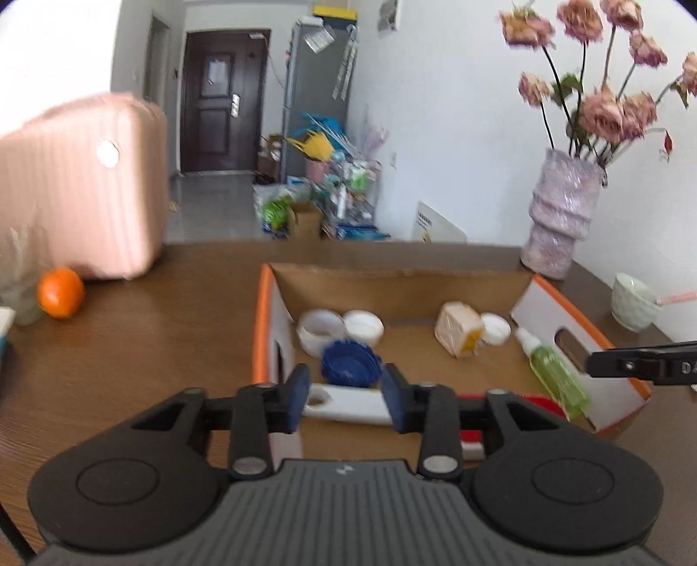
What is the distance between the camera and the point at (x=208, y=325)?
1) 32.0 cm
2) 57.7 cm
1) 32.0 cm
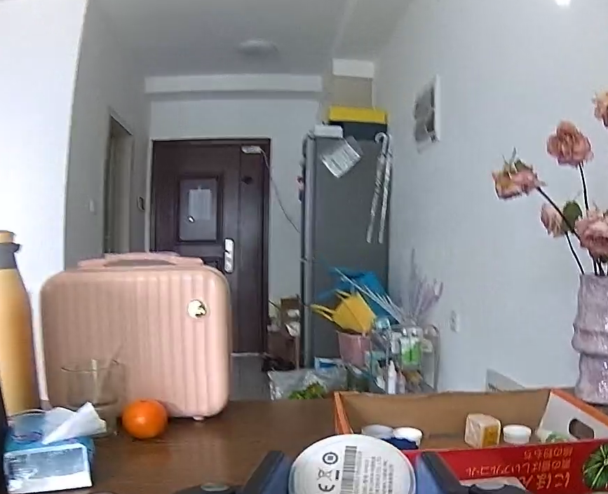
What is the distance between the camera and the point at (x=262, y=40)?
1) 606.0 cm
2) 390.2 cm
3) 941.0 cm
2) 390.2 cm
